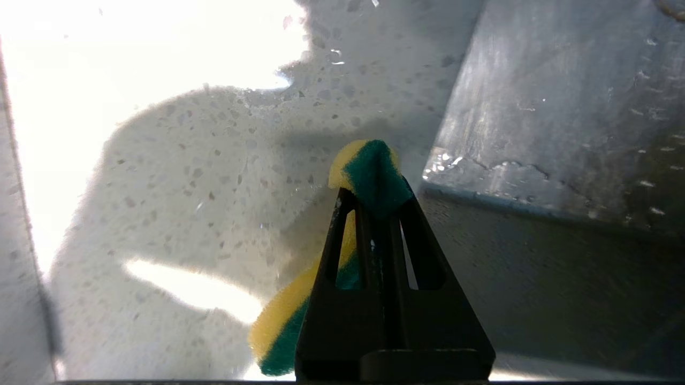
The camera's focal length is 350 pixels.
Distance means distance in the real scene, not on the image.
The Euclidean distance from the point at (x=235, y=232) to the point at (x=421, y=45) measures 11 centimeters.
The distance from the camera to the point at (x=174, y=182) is 15 centimeters.
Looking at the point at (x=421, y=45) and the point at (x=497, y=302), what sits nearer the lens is the point at (x=421, y=45).
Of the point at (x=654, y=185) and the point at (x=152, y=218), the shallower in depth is the point at (x=152, y=218).
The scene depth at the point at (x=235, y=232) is 16 centimeters.
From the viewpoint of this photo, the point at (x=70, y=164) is 14 centimeters away.
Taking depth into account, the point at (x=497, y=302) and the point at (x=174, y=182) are 22 centimeters apart.
